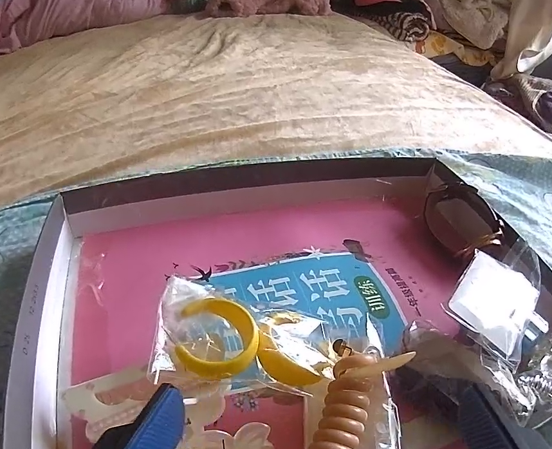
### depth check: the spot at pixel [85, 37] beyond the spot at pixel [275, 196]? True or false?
True.

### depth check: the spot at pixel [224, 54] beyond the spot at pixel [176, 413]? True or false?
True.

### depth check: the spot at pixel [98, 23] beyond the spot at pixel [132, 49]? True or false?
True.

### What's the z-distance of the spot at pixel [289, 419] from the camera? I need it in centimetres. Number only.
16.4

